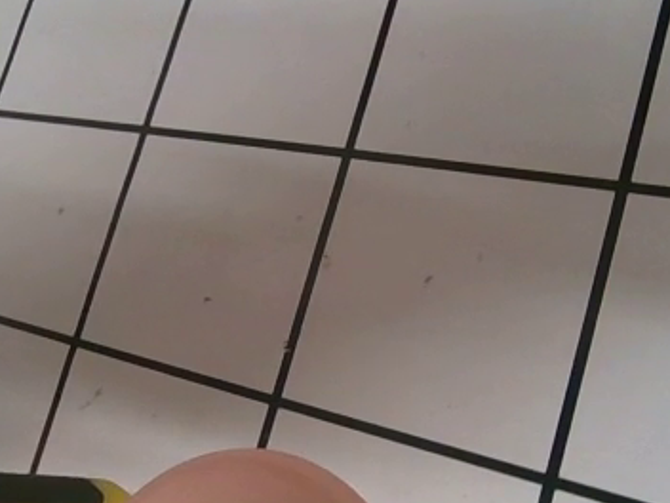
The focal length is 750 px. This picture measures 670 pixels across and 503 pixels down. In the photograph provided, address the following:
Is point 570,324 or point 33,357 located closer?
point 570,324

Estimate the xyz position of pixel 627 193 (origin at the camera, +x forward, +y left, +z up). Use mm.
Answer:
(261, -96, 19)

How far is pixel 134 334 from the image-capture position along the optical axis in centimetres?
30.8

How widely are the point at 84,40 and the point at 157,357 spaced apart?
17.0cm

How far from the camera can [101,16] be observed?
1.214 ft

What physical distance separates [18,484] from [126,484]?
0.174m

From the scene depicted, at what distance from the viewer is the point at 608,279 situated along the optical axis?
254 mm

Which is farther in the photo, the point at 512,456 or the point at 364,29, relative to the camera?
the point at 364,29

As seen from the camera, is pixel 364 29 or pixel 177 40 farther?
pixel 177 40

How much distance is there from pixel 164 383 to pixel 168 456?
2.9cm

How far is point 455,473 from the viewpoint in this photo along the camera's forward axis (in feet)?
0.818

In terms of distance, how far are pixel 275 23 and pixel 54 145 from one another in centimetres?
12.0

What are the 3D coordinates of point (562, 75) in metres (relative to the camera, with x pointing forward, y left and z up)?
(0.282, -0.080, 0.062)

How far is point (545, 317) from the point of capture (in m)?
0.257

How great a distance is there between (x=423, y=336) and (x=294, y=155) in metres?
0.093

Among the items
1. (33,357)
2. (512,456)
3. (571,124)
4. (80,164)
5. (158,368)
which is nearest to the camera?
(512,456)

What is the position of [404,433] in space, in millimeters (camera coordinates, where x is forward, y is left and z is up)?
(259, -24, -63)

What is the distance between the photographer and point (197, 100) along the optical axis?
1.096ft

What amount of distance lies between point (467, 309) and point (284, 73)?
0.129m

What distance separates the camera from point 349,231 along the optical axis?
0.290 meters

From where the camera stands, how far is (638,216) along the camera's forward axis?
25.8 centimetres

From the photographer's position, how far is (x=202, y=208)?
0.316m

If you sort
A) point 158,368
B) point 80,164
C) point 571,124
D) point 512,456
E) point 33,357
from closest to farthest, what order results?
point 512,456 < point 571,124 < point 158,368 < point 33,357 < point 80,164
